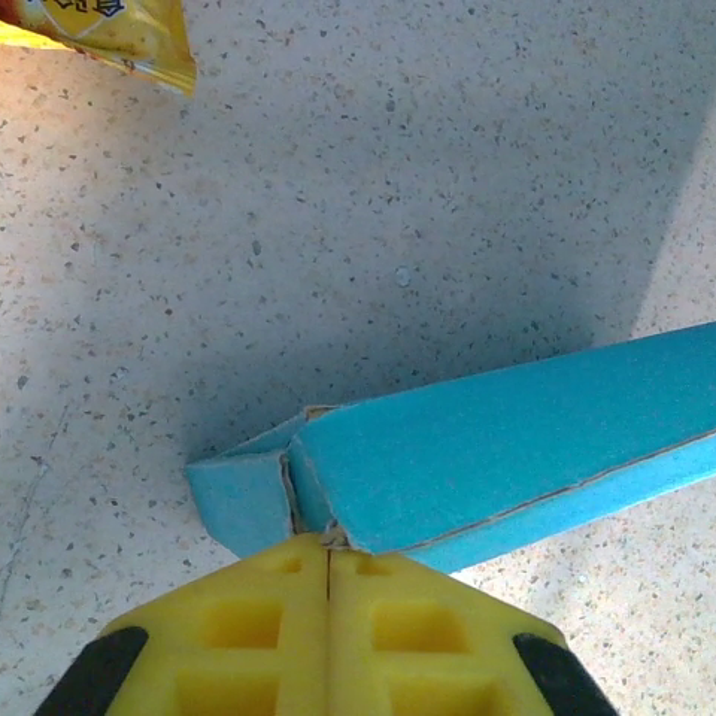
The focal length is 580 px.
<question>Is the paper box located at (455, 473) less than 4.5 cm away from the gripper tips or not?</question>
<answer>yes</answer>
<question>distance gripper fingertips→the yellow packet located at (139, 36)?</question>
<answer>7 in</answer>
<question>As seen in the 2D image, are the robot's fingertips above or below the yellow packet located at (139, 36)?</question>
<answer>below</answer>
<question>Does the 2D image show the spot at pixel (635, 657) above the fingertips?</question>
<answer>no</answer>
